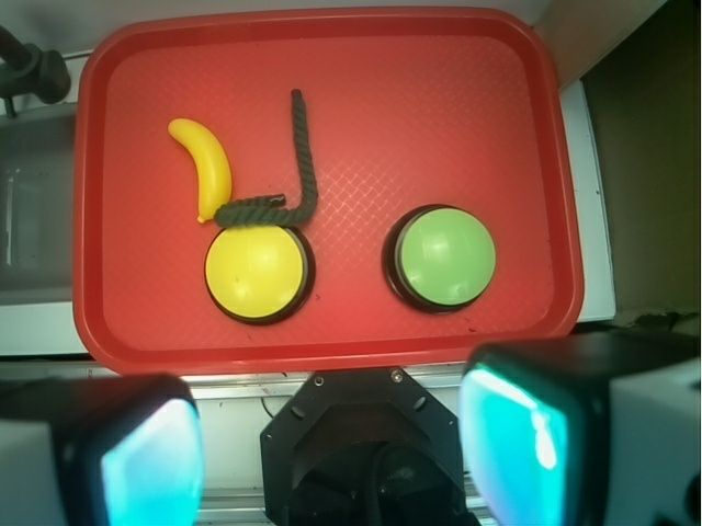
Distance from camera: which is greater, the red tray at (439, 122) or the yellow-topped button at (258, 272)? the red tray
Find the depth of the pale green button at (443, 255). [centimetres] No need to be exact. Looks like 26 cm.
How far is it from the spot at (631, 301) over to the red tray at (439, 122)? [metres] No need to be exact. Just about 0.22 m.
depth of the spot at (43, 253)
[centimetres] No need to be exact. About 30 cm.
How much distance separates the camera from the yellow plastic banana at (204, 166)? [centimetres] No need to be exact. Estimated at 28 cm.
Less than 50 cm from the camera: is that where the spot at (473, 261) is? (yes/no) Yes
